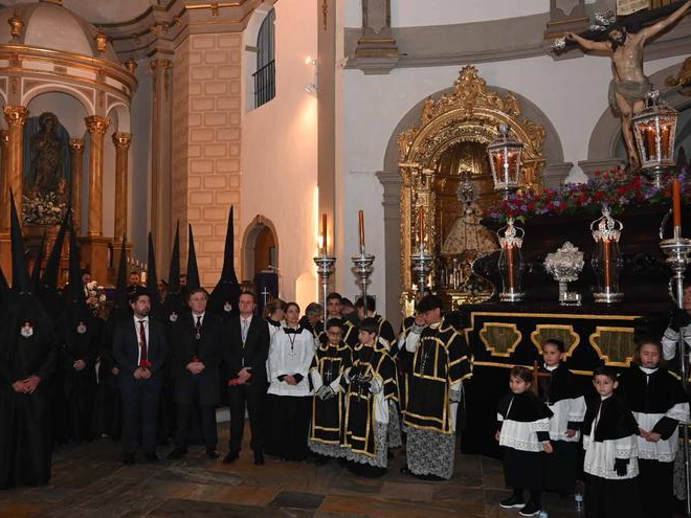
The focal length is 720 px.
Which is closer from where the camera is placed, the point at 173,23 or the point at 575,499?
the point at 575,499

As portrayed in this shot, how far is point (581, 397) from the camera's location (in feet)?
19.2

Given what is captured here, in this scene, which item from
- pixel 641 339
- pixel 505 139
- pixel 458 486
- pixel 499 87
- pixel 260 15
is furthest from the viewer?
pixel 260 15

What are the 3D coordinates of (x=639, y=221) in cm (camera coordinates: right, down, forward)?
(276, -35, 693)

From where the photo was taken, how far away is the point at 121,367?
7.17 m

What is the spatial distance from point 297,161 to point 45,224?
21.4ft

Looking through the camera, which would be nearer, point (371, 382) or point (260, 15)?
point (371, 382)

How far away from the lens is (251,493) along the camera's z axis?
607cm

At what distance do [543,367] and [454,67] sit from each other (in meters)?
7.18

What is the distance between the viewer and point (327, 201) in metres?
12.7

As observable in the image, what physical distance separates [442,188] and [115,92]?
30.4 feet

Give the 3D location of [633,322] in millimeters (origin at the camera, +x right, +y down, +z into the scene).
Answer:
(2309, 512, 5903)

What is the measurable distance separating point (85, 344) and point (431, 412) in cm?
410

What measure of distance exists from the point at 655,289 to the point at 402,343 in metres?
2.46

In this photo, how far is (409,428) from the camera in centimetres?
671

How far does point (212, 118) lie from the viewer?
1741cm

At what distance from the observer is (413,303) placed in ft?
38.5

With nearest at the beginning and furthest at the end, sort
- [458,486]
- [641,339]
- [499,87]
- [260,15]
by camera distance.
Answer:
[641,339], [458,486], [499,87], [260,15]

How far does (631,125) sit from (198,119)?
1151 cm

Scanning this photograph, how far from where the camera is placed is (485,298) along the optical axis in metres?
11.1

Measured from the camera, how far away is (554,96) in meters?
11.4

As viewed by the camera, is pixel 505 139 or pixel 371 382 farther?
pixel 505 139

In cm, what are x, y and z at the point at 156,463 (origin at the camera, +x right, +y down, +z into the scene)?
(-189, 204, 709)
